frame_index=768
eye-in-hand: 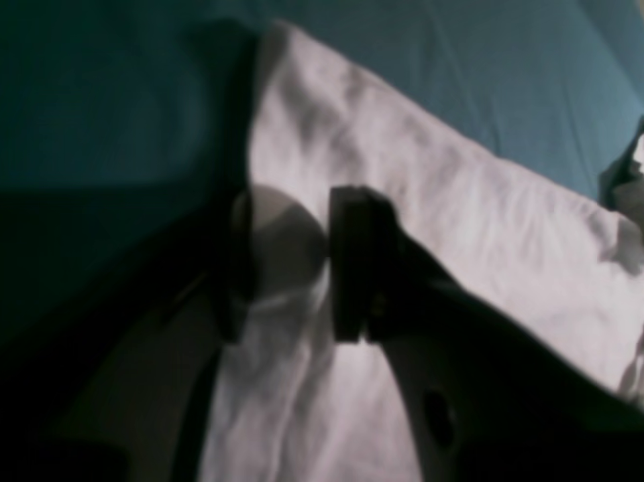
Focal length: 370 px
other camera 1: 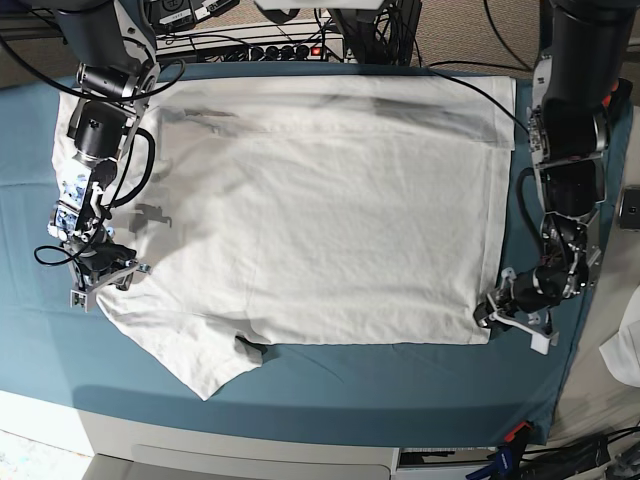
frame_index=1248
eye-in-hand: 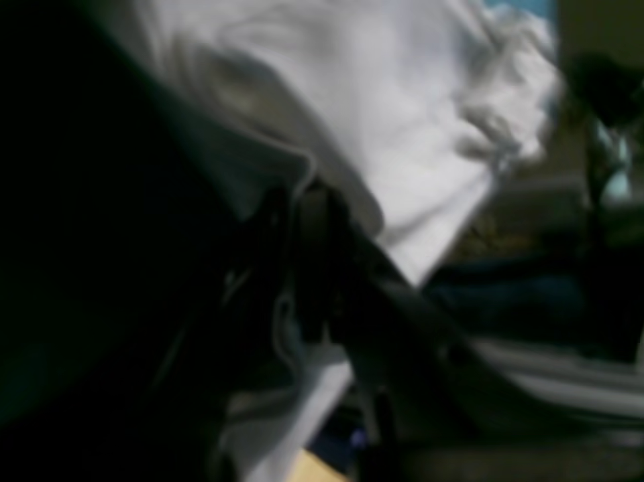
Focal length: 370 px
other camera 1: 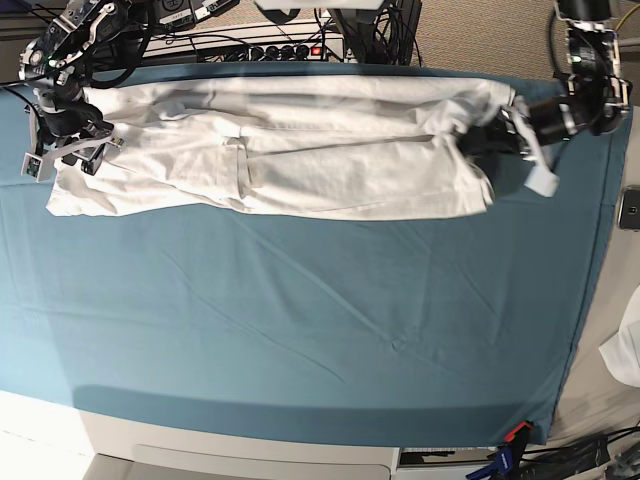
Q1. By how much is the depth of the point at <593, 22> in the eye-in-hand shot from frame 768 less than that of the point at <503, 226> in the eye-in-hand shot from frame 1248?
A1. 64.4 cm

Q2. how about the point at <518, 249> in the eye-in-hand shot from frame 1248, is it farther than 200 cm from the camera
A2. no

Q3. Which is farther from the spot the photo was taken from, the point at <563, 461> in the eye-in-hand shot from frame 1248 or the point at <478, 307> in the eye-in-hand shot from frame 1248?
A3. the point at <478, 307> in the eye-in-hand shot from frame 1248

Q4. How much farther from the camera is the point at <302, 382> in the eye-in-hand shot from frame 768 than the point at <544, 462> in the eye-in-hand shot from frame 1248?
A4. 9.5 cm

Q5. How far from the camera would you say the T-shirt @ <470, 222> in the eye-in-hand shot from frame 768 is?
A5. 20.6 cm

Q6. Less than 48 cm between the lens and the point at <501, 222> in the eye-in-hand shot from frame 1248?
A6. no

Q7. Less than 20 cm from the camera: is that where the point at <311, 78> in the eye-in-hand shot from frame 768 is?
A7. yes

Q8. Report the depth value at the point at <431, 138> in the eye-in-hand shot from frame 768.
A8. 18.1 cm

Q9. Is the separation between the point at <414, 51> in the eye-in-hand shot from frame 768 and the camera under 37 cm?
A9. yes

